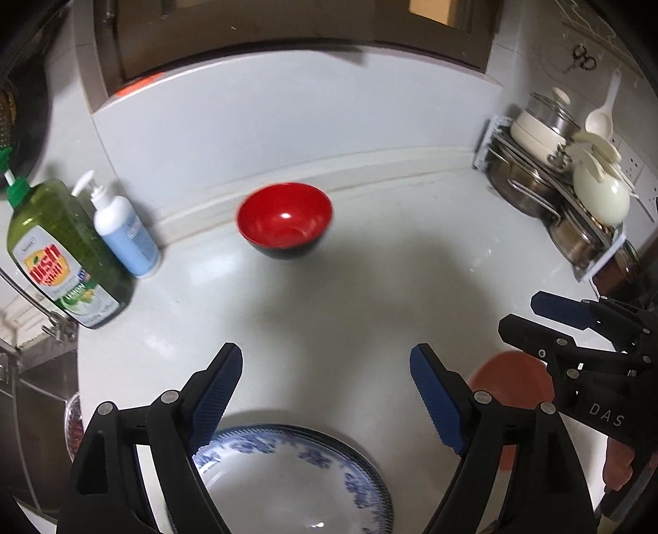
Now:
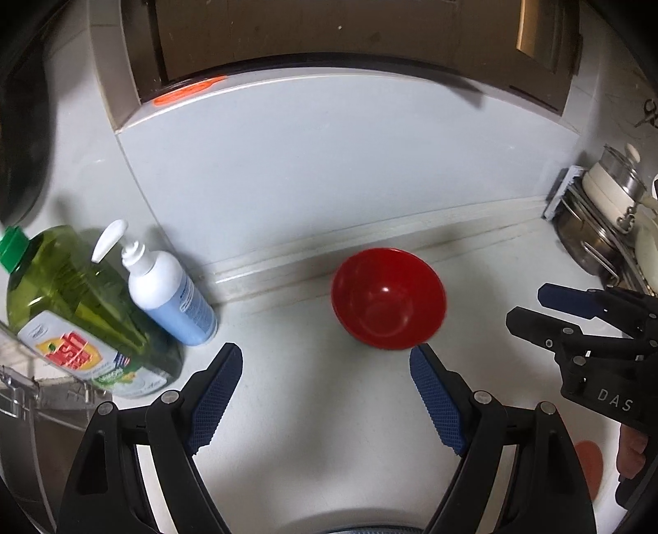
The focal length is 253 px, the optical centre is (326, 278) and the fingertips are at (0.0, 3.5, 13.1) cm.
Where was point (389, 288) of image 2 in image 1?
[289, 214]
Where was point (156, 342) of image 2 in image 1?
[112, 268]
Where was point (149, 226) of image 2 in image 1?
[112, 181]
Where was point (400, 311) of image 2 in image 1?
[299, 229]
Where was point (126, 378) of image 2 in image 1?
[87, 296]
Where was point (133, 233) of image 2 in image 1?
[99, 181]
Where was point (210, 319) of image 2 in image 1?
[153, 250]
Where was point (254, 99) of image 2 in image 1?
[184, 84]
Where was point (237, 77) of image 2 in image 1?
[172, 71]
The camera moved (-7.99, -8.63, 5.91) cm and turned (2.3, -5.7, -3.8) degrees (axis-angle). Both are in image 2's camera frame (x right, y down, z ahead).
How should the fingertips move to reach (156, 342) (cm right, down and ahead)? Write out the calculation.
Match in image 1: (112, 268)
Lens distortion: too large to triangulate
Depth ≈ 21.1 cm
Right of the camera ≈ -17.4 cm
Down from the camera ≈ 6.5 cm
Offset = (right, down, depth) − fingertips = (-17.4, 6.5, 21.1) − (0.0, 3.5, 13.1) = (-17.4, 3.0, 8.0) cm
Between the fingers? no
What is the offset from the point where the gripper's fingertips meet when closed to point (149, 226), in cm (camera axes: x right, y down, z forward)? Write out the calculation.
Match in image 1: (112, 181)
Lens distortion: too large to triangulate
Depth ≈ 19.9 cm
Right of the camera ≈ -17.2 cm
Down from the camera ≈ -5.1 cm
Offset = (right, down, depth) − fingertips = (-17.2, -5.1, 19.9) − (0.0, 3.5, 13.1) = (-17.2, -8.6, 6.8) cm
Between the fingers? no
